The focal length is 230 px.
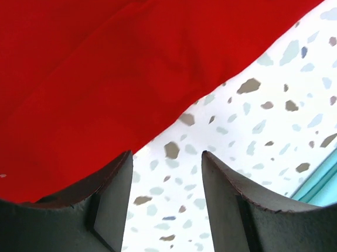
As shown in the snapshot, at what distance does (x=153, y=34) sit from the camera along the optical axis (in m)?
0.189

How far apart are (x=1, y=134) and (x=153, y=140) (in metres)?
0.136

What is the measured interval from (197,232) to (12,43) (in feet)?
0.940

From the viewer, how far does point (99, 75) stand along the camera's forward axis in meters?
0.197

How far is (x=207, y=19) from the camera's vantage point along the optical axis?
19.2cm

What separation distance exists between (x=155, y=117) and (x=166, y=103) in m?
0.017

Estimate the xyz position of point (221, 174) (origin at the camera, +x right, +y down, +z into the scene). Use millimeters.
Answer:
(23, 21, 102)

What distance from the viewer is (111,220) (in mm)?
95

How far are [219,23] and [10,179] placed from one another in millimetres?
241

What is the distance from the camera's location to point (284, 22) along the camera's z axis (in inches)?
8.24

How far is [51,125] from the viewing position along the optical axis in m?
0.205

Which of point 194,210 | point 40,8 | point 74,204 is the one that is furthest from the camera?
point 194,210

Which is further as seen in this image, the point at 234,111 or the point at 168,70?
the point at 234,111

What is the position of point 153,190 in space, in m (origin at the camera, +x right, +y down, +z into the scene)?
(-0.017, 0.074, 0.261)

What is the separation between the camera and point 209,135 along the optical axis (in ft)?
0.804

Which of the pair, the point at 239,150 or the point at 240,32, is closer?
the point at 240,32

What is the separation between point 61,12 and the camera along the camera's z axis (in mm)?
173

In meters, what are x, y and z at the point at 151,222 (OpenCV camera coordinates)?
(-0.021, 0.119, 0.280)

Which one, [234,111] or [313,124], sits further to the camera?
[313,124]

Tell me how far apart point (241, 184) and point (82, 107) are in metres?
0.161

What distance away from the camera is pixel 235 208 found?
7.6cm

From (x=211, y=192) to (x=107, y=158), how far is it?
0.449 feet

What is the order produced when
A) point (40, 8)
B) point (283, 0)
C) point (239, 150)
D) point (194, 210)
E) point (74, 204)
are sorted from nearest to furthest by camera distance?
point (74, 204)
point (40, 8)
point (283, 0)
point (239, 150)
point (194, 210)
